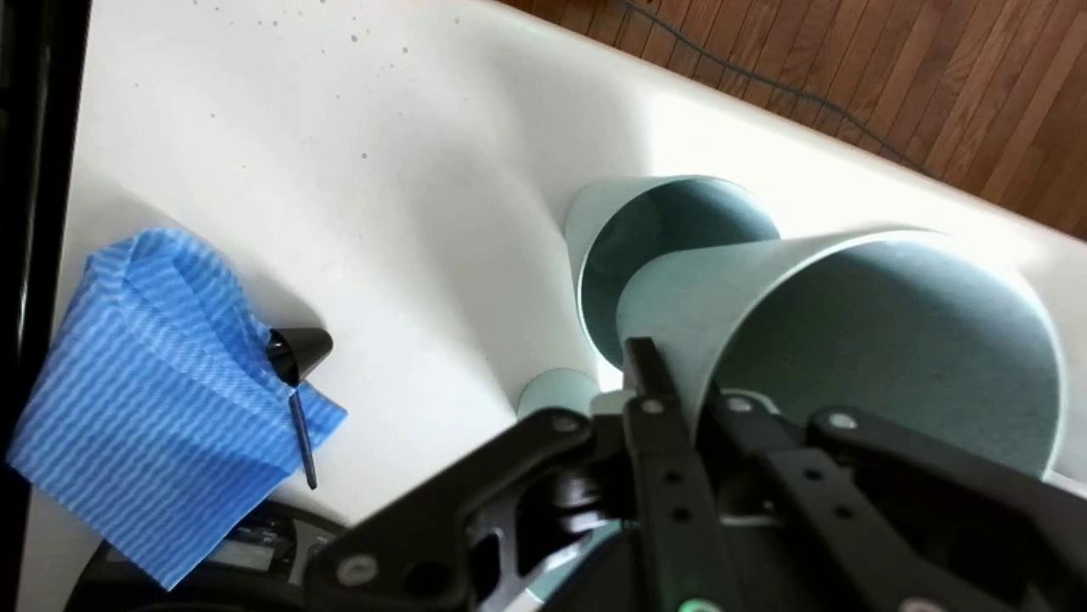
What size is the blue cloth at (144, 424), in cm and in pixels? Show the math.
Actual size ≈ 16.2 cm
Edge pixels: (74, 514), (245, 297)
Size in pixels = √((245 − 74)² + (514 − 297)²) = 276 px
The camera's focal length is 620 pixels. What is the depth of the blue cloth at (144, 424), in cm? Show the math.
Distance from the camera = focal length × actual size / size in pixels = 620 × 16.2 / 276 = 36.4 cm
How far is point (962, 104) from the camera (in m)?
1.40
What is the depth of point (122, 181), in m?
0.32
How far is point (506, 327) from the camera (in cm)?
38.1
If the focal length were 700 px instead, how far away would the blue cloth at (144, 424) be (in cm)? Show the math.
Distance from the camera = focal length × actual size / size in pixels = 700 × 16.2 / 276 = 41.1 cm
